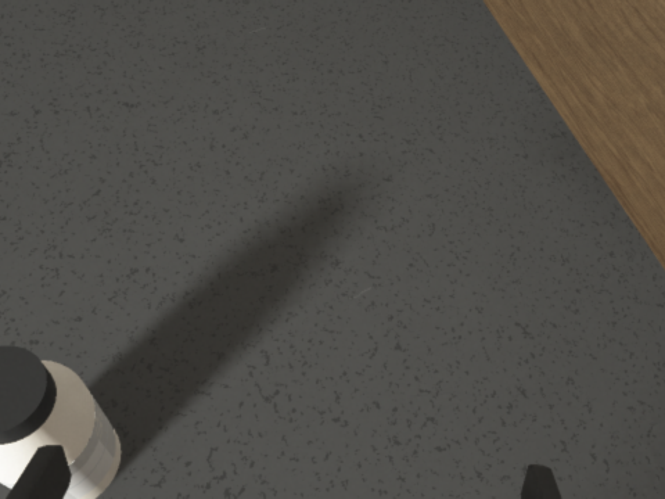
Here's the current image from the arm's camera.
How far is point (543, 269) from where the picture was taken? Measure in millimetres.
380 millimetres.
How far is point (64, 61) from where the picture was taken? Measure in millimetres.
417 millimetres.
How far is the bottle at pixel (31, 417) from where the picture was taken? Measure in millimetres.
193 millimetres.
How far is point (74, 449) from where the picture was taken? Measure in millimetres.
220 millimetres.
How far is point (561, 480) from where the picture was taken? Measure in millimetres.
309 millimetres.
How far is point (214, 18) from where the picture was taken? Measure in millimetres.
463 millimetres.
